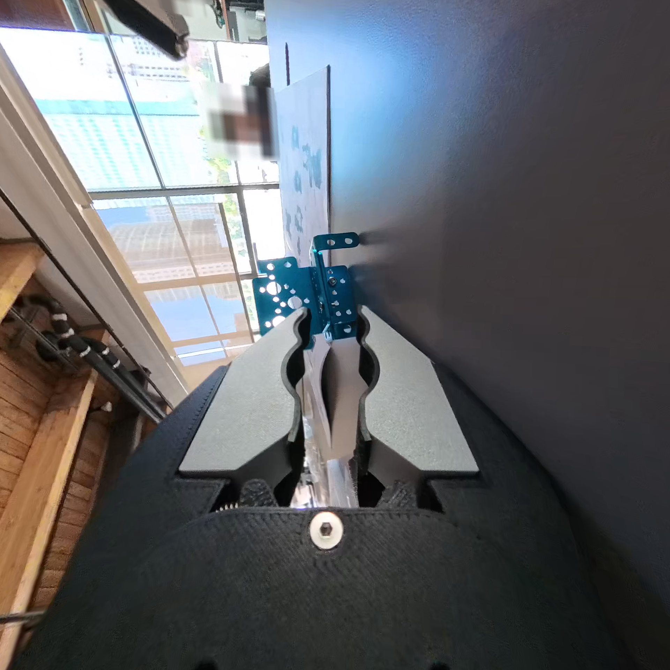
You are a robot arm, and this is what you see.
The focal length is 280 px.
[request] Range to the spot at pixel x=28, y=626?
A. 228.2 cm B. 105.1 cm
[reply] A
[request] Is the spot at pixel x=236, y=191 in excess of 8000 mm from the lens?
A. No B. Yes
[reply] A
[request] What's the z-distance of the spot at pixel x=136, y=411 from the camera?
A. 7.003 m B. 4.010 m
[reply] B
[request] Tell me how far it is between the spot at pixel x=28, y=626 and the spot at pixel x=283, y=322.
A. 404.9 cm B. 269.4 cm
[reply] A
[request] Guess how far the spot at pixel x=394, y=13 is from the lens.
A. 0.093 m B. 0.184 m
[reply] A
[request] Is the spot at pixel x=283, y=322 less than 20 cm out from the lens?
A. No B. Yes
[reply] B
